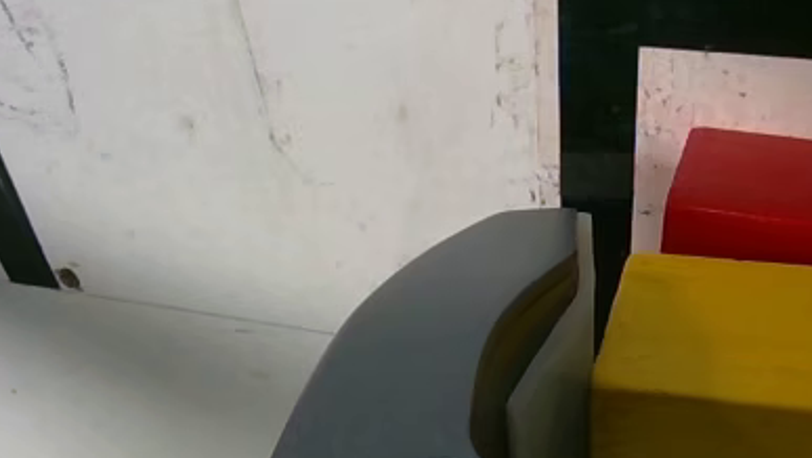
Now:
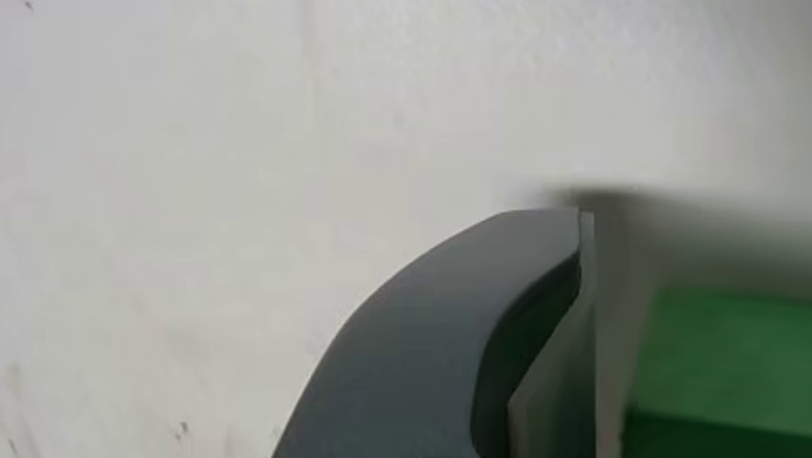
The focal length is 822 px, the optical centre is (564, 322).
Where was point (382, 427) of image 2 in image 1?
on the gripper
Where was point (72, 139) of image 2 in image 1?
out of view
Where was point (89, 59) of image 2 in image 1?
out of view
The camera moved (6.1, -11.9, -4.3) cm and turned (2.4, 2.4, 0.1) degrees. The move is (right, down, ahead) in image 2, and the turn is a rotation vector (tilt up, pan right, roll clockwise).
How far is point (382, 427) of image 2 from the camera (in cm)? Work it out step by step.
Match in image 1: it moves with the camera, so can't triangulate
Estimated depth ≈ 8.1 cm
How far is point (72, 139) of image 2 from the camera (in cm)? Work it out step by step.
Match in image 1: out of view, so can't triangulate
Estimated depth ≈ 16.4 cm
